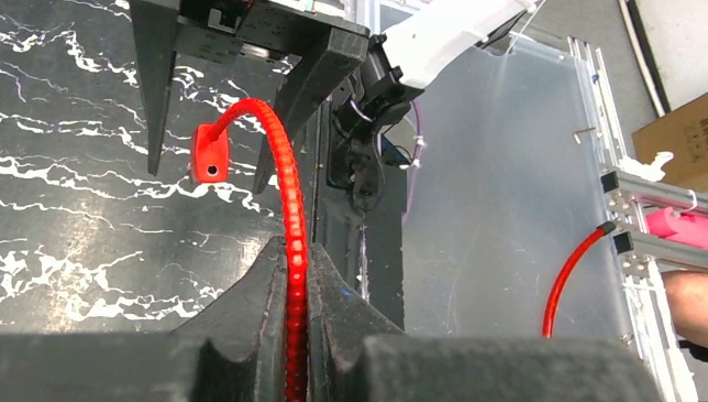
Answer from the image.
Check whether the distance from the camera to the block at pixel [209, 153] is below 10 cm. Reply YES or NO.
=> NO.
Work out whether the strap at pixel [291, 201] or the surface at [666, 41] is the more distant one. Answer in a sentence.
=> The surface at [666, 41] is further away.
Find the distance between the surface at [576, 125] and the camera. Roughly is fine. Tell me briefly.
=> Roughly 88 cm.
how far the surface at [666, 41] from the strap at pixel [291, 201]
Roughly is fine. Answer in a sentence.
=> The distance is about 298 cm.
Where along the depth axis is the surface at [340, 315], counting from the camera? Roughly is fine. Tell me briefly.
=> Maybe 9 cm.
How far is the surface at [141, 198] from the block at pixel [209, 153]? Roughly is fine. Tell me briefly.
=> Straight line: 29 cm.
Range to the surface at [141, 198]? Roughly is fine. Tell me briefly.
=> 50 cm from the camera.
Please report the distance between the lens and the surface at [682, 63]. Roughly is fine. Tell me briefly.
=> Depth: 242 cm.
